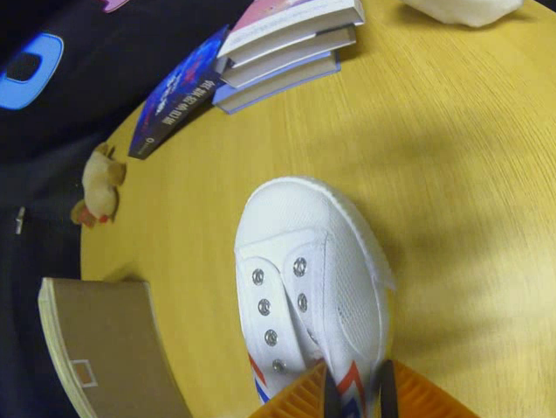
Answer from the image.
What distance separates the worktop located at [538, 188] from the camera? Round it.
Around 15 cm.
Depth estimate for the point at [414, 362], please. Round it.
About 17 cm from the camera.
is the white shoe located at [312, 275] behind the point at [253, 313] depth-wise
(yes/no)
No
Would you say the point at [447, 189] sits under 8 cm away from the camera? (yes/no)
No
